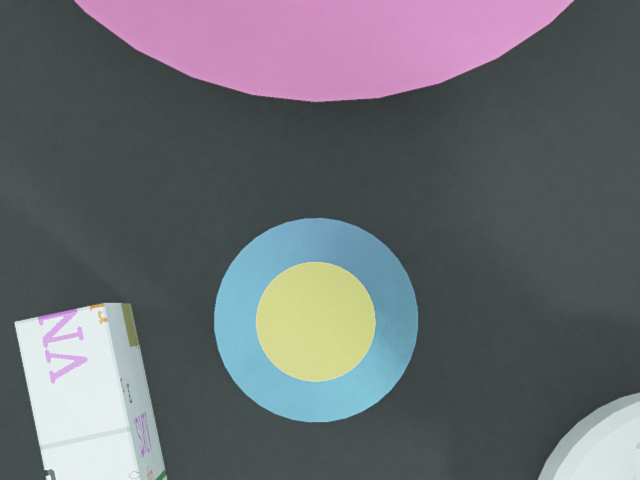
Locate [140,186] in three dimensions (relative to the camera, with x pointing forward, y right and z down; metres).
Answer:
(0.556, -0.061, -0.018)

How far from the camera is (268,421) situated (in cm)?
55.3

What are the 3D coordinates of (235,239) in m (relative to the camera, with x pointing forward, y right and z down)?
(0.556, -0.029, 0.000)

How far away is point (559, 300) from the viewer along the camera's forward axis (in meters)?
0.555

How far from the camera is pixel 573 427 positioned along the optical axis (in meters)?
0.549

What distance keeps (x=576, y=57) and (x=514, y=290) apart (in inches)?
3.25

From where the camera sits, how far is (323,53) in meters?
0.540

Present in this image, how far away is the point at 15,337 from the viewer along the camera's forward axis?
554 millimetres

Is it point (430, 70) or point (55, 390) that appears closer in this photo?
point (55, 390)

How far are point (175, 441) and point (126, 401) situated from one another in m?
0.067

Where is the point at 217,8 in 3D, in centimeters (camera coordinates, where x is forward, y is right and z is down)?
(54.5, -3.4, -7.7)

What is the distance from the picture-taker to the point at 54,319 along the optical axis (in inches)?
19.09

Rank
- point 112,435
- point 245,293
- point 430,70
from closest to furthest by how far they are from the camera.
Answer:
point 245,293 → point 112,435 → point 430,70

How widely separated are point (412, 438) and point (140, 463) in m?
0.105

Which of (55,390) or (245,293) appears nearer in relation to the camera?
(245,293)

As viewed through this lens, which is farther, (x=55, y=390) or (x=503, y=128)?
(x=503, y=128)

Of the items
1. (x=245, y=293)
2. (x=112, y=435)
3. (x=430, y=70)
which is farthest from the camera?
(x=430, y=70)

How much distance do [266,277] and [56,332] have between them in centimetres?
8.4

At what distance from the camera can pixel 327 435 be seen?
1.814 feet

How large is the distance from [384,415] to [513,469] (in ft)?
0.155

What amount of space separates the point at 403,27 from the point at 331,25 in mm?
24

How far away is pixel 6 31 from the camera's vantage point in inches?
21.99

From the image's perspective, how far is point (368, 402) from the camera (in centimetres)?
45.0
